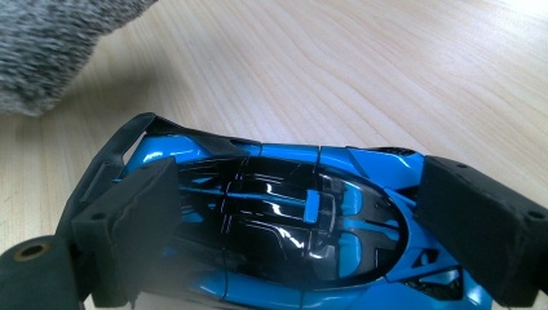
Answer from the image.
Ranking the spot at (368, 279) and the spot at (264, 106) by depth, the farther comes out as the spot at (264, 106).
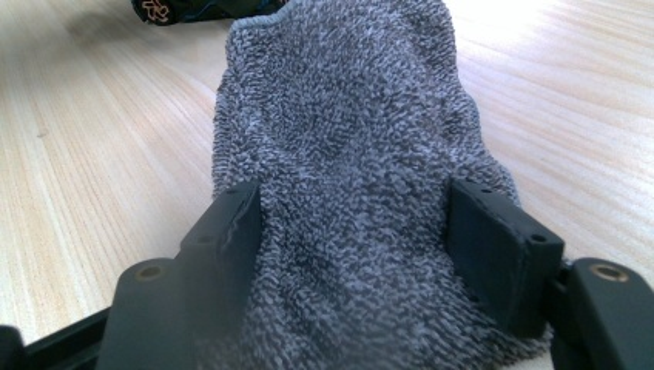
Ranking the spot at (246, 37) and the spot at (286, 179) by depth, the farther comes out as the spot at (246, 37).
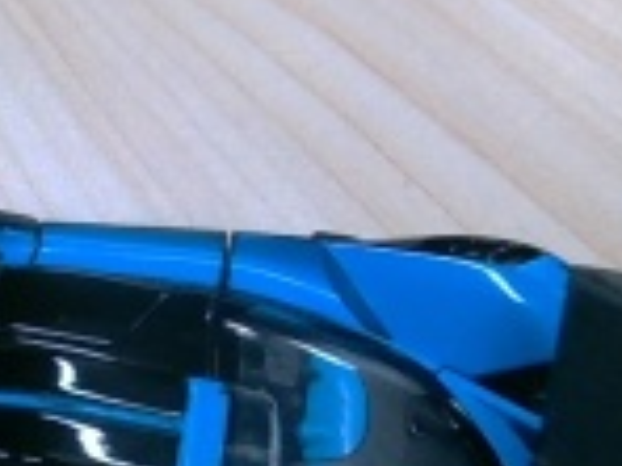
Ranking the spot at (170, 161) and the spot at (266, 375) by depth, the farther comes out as the spot at (170, 161).
